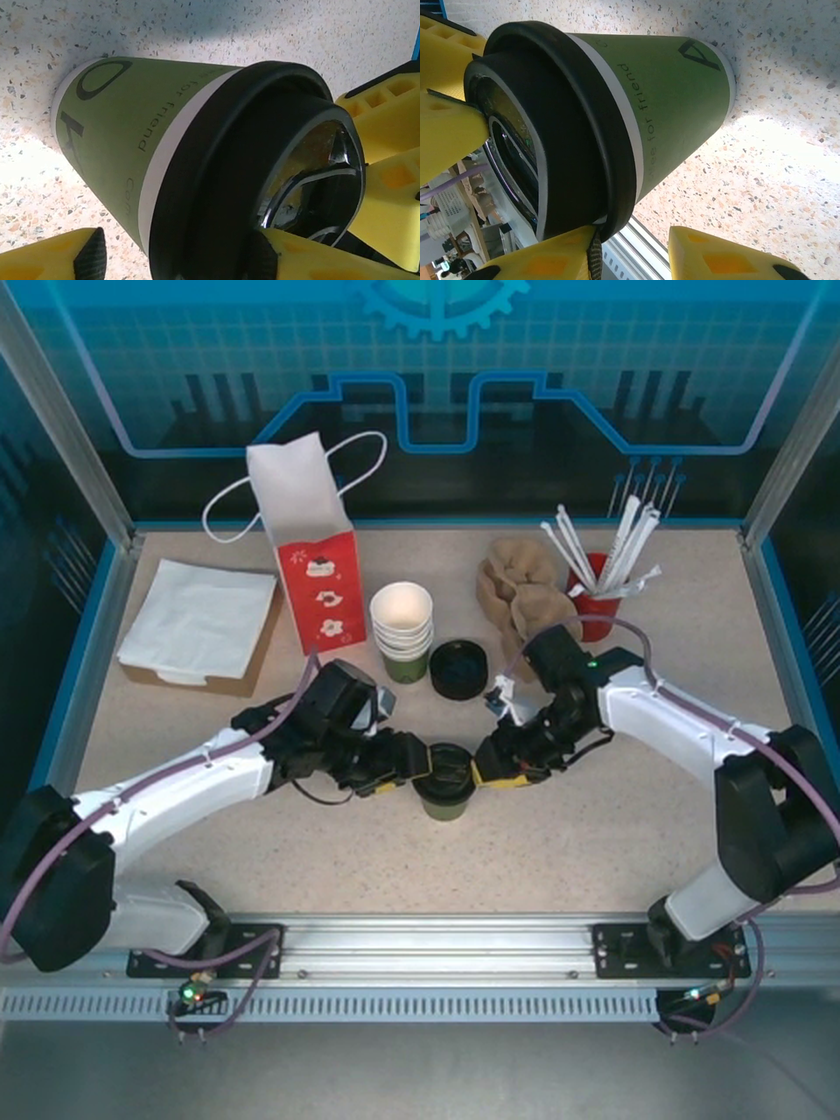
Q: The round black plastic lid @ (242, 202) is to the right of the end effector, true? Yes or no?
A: Yes
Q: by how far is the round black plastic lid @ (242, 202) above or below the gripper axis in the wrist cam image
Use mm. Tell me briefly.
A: Roughly 18 mm up.
